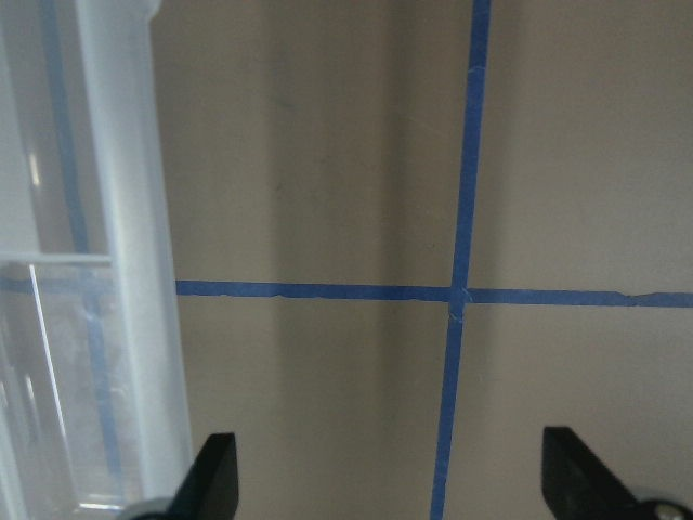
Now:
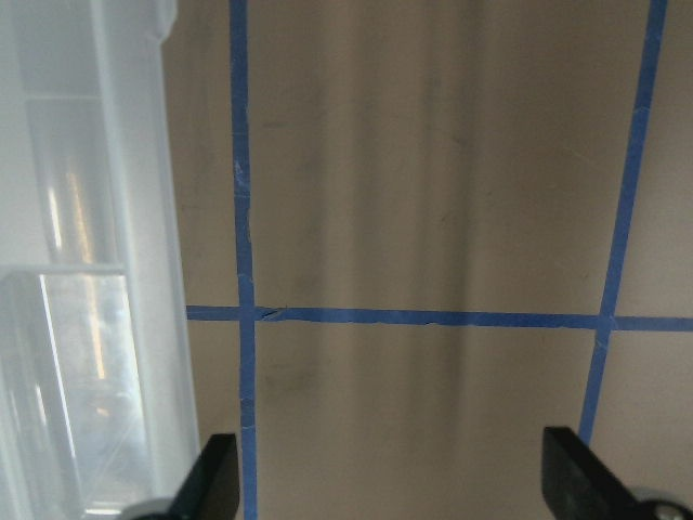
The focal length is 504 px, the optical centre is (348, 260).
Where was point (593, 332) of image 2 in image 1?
[447, 304]
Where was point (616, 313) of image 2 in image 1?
[469, 285]
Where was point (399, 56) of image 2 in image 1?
[214, 16]
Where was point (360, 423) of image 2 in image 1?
[215, 397]
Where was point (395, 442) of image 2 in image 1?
[253, 417]
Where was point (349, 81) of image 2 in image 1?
[165, 43]
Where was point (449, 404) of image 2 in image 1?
[304, 379]
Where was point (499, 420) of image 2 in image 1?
[357, 395]
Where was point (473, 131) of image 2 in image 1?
[300, 95]
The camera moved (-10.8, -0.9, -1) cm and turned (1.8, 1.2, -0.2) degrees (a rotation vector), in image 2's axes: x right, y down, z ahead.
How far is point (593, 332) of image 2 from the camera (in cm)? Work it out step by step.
Same point in image 1: (447, 304)
Lens distortion: small
Without the rotation = (447, 304) rotated by (-1.8, -1.2, 0.2) degrees = (436, 320)
Shift in x = 436 − 593 = -157 px
Pixels from centre = 436 − 348 = 88 px
Depth = (focal length × move right − pixels from centre × move ahead) / shift = (504 × (-10.8) − 88 × (-1)) / (-157) = (-5443.2 − (-88)) / (-157) = -5355.2 / (-157) = 34.1 cm
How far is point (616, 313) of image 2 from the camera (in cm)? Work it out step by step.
Same point in image 1: (469, 285)
Lens distortion: small
Without the rotation = (469, 285) rotated by (-1.8, -1.2, 0.2) degrees = (458, 301)
Shift in x = 458 − 616 = -158 px
Pixels from centre = 458 − 348 = 110 px
Depth = (focal length × move right − pixels from centre × move ahead) / shift = (504 × (-10.8) − 110 × (-1)) / (-158) = (-5443.2 − (-110)) / (-158) = -5333.2 / (-158) = 33.8 cm
